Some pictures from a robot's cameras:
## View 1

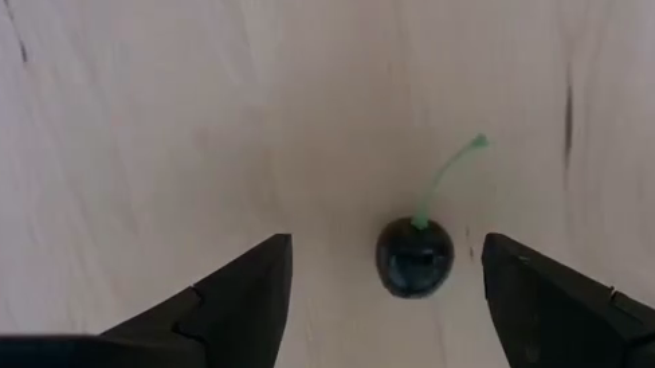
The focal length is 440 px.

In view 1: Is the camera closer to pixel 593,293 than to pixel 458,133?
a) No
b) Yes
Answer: b) Yes
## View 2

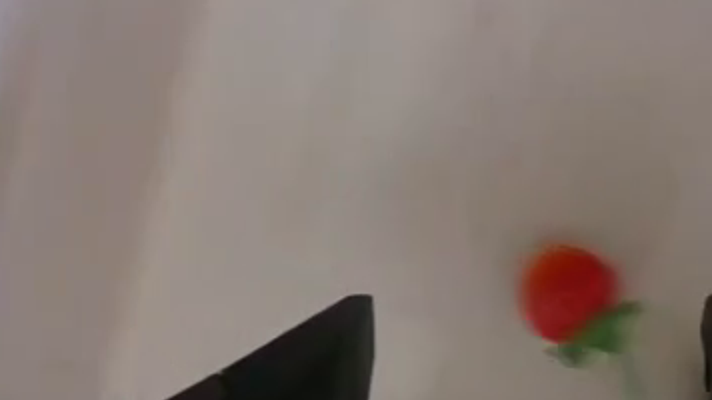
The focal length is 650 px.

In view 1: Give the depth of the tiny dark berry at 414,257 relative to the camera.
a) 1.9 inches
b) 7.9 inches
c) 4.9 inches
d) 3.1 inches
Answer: c) 4.9 inches
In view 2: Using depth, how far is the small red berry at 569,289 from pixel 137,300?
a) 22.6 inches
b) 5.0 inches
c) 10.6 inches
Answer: b) 5.0 inches
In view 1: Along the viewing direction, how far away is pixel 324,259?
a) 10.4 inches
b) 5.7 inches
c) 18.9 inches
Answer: b) 5.7 inches
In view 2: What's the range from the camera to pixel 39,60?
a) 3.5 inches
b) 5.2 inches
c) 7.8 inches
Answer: c) 7.8 inches
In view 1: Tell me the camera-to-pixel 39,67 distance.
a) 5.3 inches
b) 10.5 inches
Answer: a) 5.3 inches
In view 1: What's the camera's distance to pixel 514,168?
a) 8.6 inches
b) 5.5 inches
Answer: b) 5.5 inches
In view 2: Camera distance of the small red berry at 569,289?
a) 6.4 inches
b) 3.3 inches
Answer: a) 6.4 inches
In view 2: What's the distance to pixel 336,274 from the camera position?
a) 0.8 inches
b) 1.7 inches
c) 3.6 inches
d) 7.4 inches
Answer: d) 7.4 inches
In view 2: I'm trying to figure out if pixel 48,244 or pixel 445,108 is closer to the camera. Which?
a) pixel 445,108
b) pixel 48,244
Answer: a) pixel 445,108
